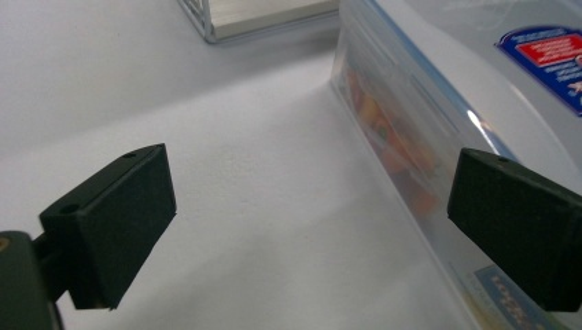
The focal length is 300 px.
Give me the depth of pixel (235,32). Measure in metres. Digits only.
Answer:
0.216
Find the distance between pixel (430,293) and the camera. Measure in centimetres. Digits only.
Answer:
13.4
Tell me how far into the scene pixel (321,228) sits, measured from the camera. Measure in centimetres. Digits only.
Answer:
14.7
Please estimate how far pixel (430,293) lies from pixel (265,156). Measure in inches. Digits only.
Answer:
4.1
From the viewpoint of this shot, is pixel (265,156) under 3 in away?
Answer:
no
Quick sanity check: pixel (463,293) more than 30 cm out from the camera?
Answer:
no
